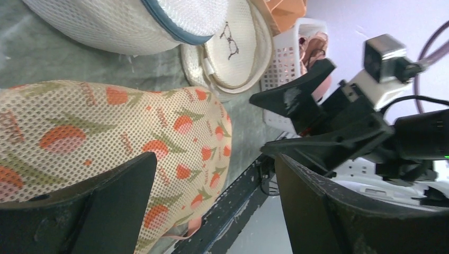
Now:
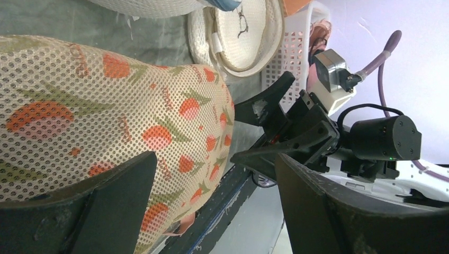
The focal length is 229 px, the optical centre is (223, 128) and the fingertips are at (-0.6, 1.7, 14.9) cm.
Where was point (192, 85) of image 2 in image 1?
[184, 105]
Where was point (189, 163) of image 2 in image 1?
[186, 171]
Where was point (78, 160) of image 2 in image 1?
[90, 169]
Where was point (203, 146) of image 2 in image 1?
[198, 156]
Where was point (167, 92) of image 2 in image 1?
[161, 112]
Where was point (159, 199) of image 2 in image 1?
[159, 202]
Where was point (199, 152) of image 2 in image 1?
[195, 161]
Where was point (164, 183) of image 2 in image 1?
[163, 188]
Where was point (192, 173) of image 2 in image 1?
[190, 180]
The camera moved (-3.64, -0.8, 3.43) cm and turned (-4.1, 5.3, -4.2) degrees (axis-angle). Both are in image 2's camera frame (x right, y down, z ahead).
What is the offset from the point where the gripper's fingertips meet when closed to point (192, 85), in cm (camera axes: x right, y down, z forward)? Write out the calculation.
Match in image 1: (184, 105)
Lens distortion: small
With the camera's turn undone = (184, 105) rotated by (4.1, -5.3, 4.2) degrees = (164, 84)
Disparity in x = 164 − 192 = -28 px
Pixels from centre = 164 − 223 = -59 px
Depth = (focal length × move right − pixels from centre × move ahead) ÷ disparity = (229 × (-3.64) − (-59) × 3.43) ÷ (-28) = (-833.56 − (-202.37)) ÷ (-28) = -631.19 ÷ (-28) = 22.5 cm
Right of the camera = (x − centre x) × depth ÷ focal length = (192 − 223) × 22.5 ÷ 229 = -3.0 cm
Down from the camera = (y − centre y) × depth ÷ focal length = (85 − 128) × 22.5 ÷ 229 = -4.2 cm
Offset = (right, down, depth) − fingertips = (-3.0, -4.2, 22.5) − (-0.6, 1.7, 14.9) = (-2.4, -5.9, 7.6) cm
Would the fingertips close on that exact spot? no
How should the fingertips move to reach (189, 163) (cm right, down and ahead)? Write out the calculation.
Match in image 1: (186, 171)
Lens distortion: small
With the camera's turn undone = (186, 171) rotated by (4.1, -5.3, 4.2) degrees = (162, 151)
Disparity in x = 162 − 189 = -27 px
Pixels from centre = 162 − 223 = -61 px
Depth = (focal length × move right − pixels from centre × move ahead) ÷ disparity = (229 × (-3.64) − (-61) × 3.43) ÷ (-27) = (-833.56 − (-209.23)) ÷ (-27) = -624.33 ÷ (-27) = 23.1 cm
Right of the camera = (x − centre x) × depth ÷ focal length = (189 − 223) × 23.1 ÷ 229 = -3.4 cm
Down from the camera = (y − centre y) × depth ÷ focal length = (163 − 128) × 23.1 ÷ 229 = 3.5 cm
Offset = (right, down, depth) − fingertips = (-3.4, 3.5, 23.1) − (-0.6, 1.7, 14.9) = (-2.8, 1.8, 8.2) cm
Would the fingertips close on that exact spot? no
